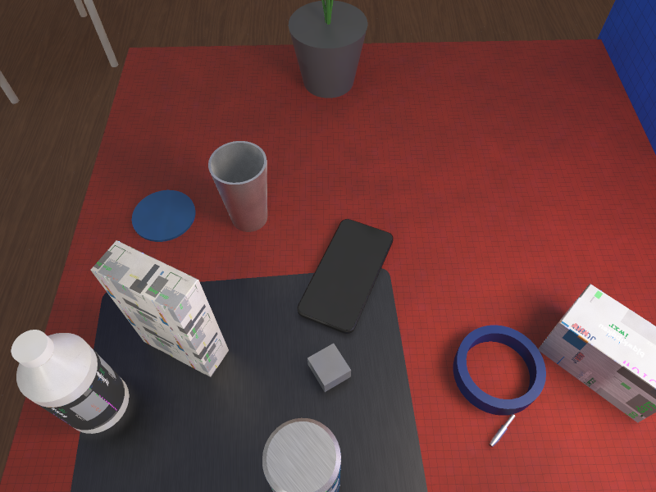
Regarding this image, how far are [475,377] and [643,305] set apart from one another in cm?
23.6

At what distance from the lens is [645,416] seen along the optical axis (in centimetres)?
56.0

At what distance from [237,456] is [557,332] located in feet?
1.20

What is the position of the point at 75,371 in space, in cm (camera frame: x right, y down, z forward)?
(-23.1, 11.5, 48.8)

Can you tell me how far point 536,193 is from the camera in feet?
2.46

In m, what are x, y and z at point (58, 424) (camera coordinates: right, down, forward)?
(-0.293, 0.194, 0.582)

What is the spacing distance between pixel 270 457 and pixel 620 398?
0.38 m

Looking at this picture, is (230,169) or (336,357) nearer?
(336,357)

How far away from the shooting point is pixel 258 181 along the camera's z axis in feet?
2.09

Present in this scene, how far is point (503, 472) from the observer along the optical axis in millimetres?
551

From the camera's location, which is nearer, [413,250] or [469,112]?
[413,250]

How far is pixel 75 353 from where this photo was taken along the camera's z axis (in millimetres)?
494

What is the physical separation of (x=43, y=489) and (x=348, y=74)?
0.67m

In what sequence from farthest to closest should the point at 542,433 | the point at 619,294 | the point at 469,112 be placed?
the point at 469,112 > the point at 619,294 > the point at 542,433

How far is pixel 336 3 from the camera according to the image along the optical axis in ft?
2.70

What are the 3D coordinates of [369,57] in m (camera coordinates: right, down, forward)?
(0.071, -0.322, 0.916)

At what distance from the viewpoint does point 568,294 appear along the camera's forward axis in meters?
0.66

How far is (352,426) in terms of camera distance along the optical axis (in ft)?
1.90

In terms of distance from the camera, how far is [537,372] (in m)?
0.58

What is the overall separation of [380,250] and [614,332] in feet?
0.92

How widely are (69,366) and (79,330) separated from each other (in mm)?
171

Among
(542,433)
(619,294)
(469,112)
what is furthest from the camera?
(469,112)
